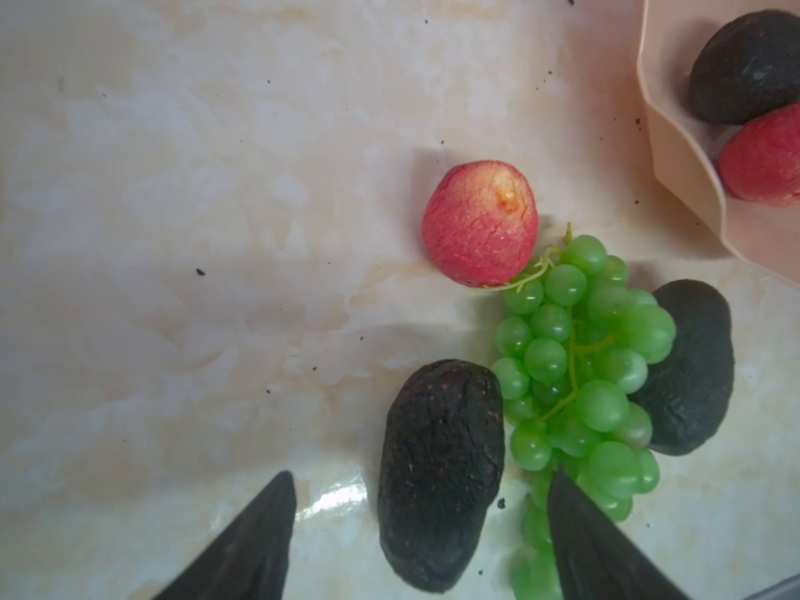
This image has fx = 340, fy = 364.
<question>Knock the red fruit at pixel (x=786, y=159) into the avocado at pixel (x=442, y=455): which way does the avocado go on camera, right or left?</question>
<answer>left</answer>
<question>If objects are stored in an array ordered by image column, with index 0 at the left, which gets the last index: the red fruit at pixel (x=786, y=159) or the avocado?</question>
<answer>the red fruit</answer>
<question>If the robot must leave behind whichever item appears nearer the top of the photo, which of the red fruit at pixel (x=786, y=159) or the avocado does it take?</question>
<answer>the avocado</answer>
